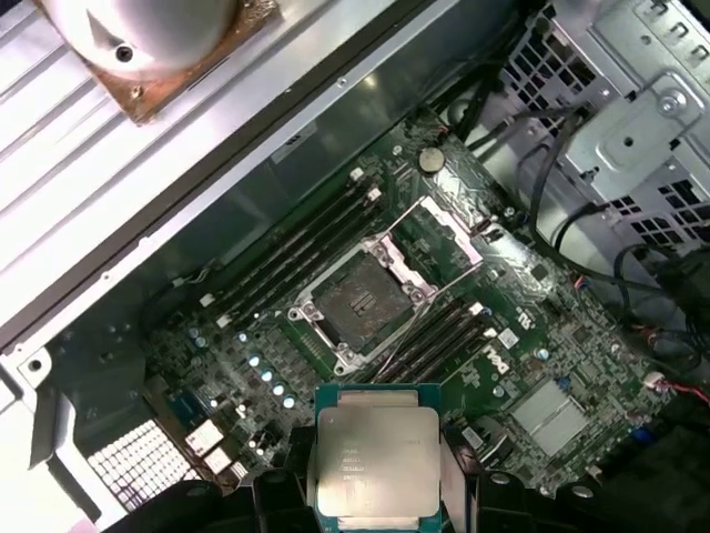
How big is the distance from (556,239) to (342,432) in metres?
0.277

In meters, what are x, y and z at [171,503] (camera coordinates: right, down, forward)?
(-0.041, 0.052, 0.098)

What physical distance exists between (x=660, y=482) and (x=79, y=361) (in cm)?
36.2

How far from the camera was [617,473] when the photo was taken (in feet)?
1.030

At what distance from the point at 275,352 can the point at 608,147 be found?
26.8 centimetres

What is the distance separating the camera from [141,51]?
34.2 cm

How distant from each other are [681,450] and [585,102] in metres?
0.246

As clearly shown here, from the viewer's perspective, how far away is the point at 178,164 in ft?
1.220

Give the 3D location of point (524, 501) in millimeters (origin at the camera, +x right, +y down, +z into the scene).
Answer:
(40, 54, 103)

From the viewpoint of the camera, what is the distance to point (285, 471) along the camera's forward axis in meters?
0.113

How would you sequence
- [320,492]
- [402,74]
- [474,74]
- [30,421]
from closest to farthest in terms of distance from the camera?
[320,492]
[30,421]
[402,74]
[474,74]

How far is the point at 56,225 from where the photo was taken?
36.8 centimetres

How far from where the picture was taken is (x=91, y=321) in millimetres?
247

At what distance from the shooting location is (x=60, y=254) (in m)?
0.367

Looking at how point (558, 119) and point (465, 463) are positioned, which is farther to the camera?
point (558, 119)

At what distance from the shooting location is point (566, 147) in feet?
0.897

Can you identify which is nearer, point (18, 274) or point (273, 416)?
point (273, 416)

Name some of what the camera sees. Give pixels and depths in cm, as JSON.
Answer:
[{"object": "cpu", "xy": [377, 462], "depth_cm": 15.1}]
